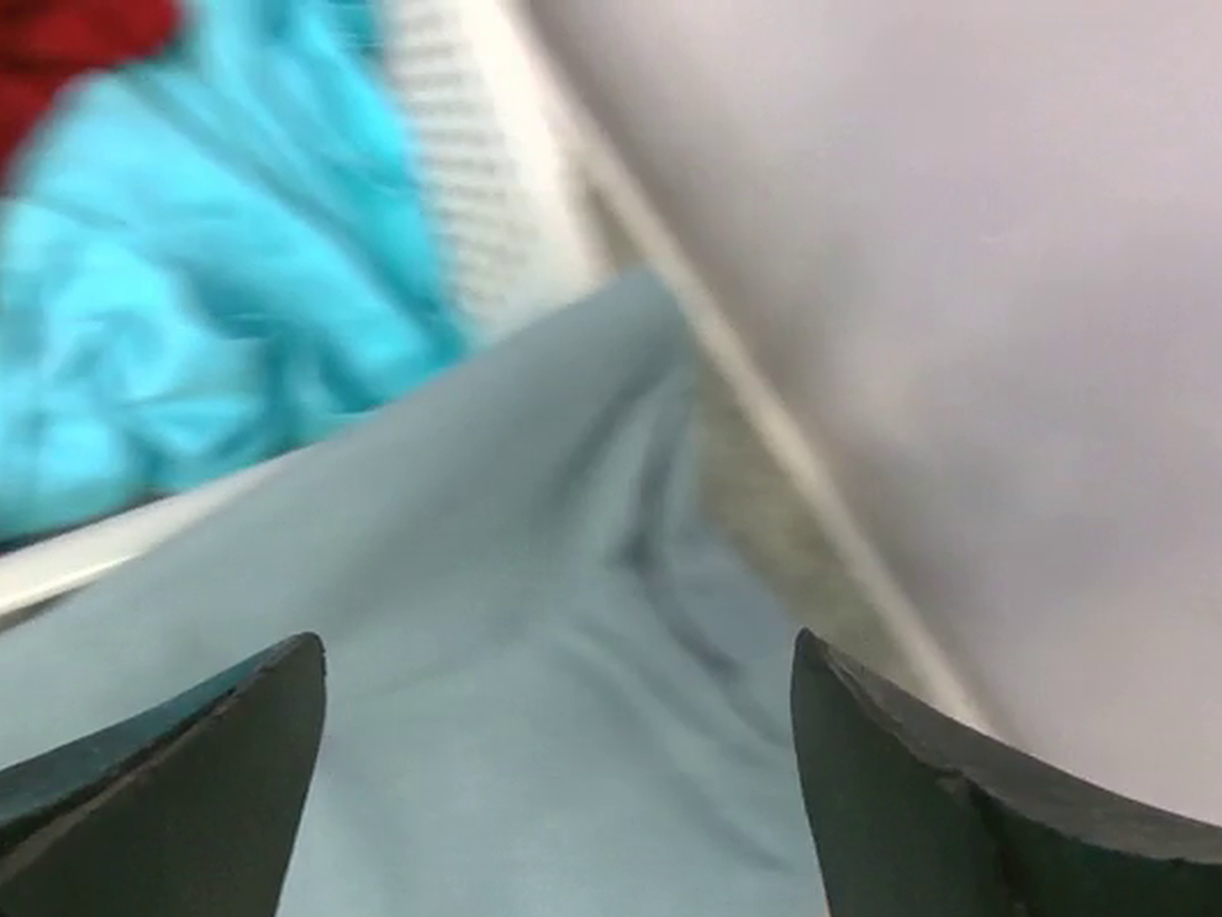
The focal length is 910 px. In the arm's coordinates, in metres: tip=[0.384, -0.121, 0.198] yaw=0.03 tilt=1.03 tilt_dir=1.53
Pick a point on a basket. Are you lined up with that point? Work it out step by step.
Basket: pixel (513, 219)
Spot straight below the gripper: (528, 671)
Gap right in the image ≈ -0.007 m
Gap up in the image ≈ 0.131 m
Image right, in the arm's axes = (cos(yaw), sin(yaw)) = (cos(0.03), sin(0.03)) = (1.000, 0.030)
Image up, in the arm's axes = (-sin(yaw), cos(yaw)) = (-0.030, 1.000)
Move = gap right * image right + gap up * image up = -0.007 * (1.000, 0.030) + 0.131 * (-0.030, 1.000) = (-0.011, 0.131) m
New position = tip + move = (0.384, -0.121) + (-0.011, 0.131) = (0.373, 0.010) m
Length of the move = sqrt((-0.011)^2 + 0.131^2) = 0.131 m
Lined up (within 0.02 m)? 0.131 >= 0.02, so no
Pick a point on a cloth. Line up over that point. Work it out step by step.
Cloth: pixel (207, 274)
Spot straight below the gripper: (528, 671)
Gap right in the image ≈ -0.104 m
Gap up in the image ≈ 0.126 m
Image right, in the arm's axes = (cos(yaw), sin(yaw)) = (cos(0.03), sin(0.03)) = (1.000, 0.030)
Image up, in the arm's axes = (-sin(yaw), cos(yaw)) = (-0.030, 1.000)
Move = gap right * image right + gap up * image up = -0.104 * (1.000, 0.030) + 0.126 * (-0.030, 1.000) = (-0.108, 0.123) m
New position = tip + move = (0.384, -0.121) + (-0.108, 0.123) = (0.276, 0.002) m
Length of the move = sqrt((-0.108)^2 + 0.123^2) = 0.164 m
Already lined up (within 0.02 m)? 0.164 >= 0.02, so no
